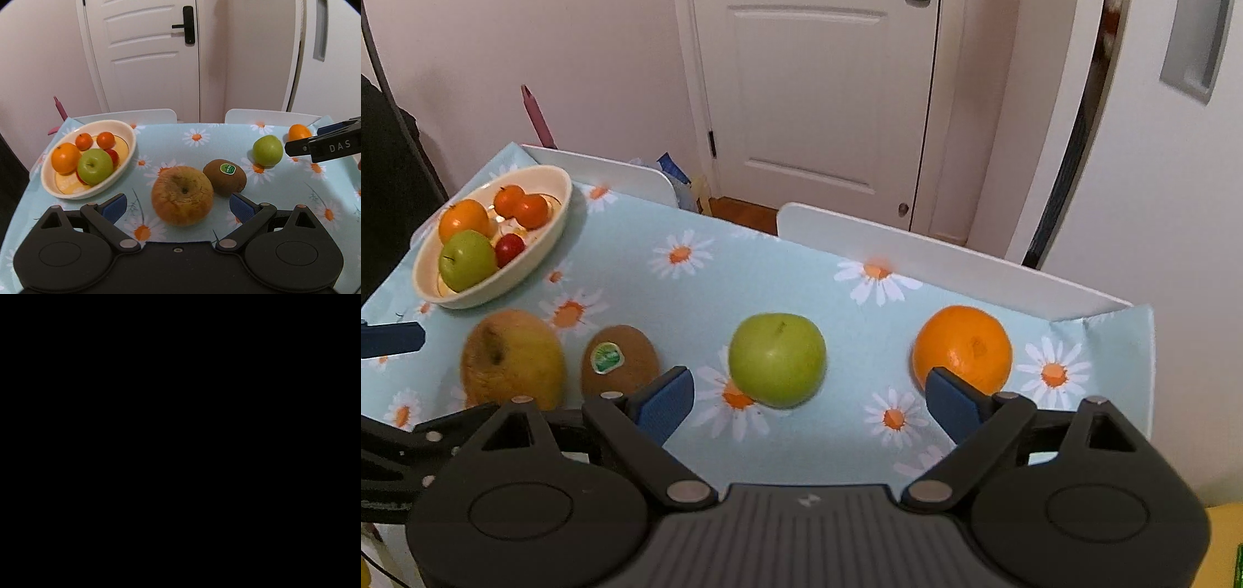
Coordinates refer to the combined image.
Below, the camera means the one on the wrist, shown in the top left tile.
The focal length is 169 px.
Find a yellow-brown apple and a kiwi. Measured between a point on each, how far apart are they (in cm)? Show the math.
Yellow-brown apple: pixel (182, 195), depth ≈ 17.1 cm
Kiwi: pixel (225, 178), depth ≈ 21.1 cm
Offset in the image plane ≈ 5.8 cm
Depth offset = 21.1 − 17.1 = 4.0 cm
Distance = √(offset in the image plane² + depth offset²) = √(5.8² + 4.0²) = 7.0 cm
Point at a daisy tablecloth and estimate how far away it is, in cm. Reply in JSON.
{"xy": [203, 145], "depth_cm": 31.1}
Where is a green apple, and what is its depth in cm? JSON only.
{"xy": [94, 166], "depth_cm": 20.9}
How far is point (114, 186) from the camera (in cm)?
25.4
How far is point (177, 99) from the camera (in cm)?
123.6
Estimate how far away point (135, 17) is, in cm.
79.5
